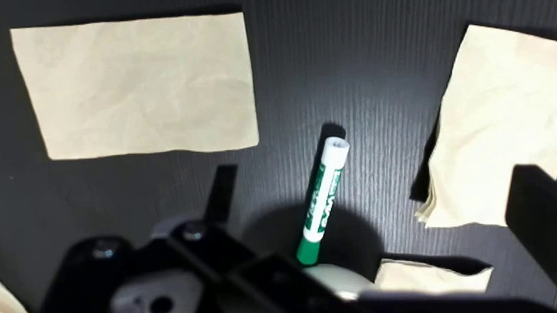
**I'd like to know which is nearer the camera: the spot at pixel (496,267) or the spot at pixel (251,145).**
The spot at pixel (251,145).

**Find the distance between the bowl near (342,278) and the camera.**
40.7 cm.

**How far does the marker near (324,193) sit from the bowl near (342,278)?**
7.4 cm.

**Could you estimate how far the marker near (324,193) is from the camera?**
38.4 cm.

